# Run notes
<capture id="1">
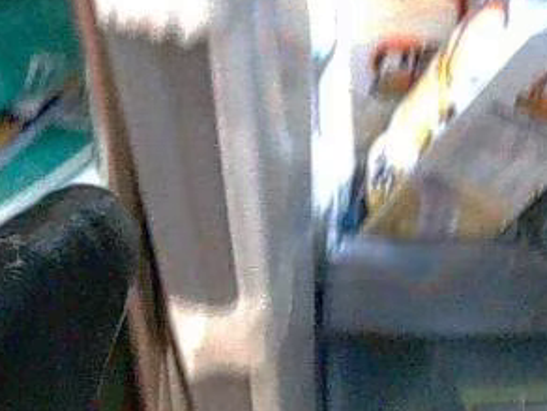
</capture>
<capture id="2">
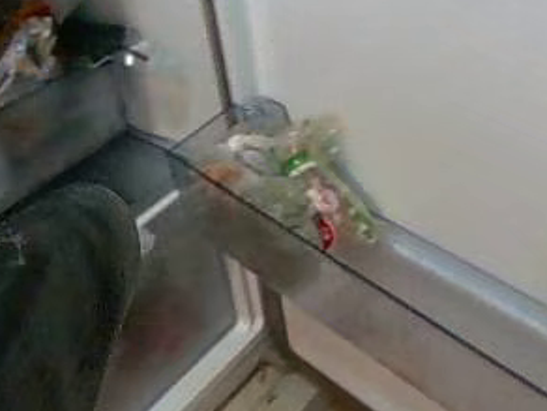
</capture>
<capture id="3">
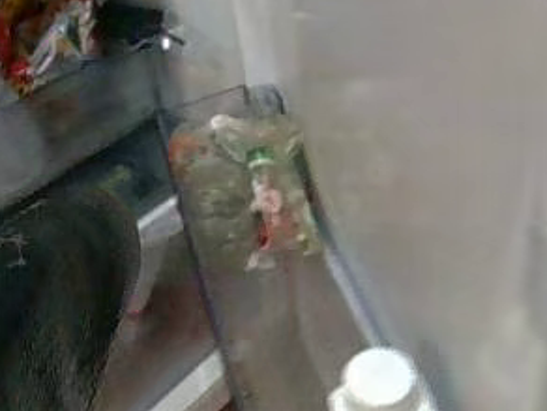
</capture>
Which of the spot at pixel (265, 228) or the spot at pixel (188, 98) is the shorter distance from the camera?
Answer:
spot at pixel (265, 228)
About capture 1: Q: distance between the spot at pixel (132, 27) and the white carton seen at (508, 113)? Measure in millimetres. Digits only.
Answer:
239
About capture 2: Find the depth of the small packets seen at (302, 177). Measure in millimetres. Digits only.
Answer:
597
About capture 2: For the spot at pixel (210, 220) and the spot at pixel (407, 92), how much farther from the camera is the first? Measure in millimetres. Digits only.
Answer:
101
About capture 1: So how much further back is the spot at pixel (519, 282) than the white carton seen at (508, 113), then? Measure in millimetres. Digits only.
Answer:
87
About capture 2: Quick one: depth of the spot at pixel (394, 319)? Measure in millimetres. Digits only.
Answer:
480
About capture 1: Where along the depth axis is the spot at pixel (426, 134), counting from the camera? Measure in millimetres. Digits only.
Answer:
384
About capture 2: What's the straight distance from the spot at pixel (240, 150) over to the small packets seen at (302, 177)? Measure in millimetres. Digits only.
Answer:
57
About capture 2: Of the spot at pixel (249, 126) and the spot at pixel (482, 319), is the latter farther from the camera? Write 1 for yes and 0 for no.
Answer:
0
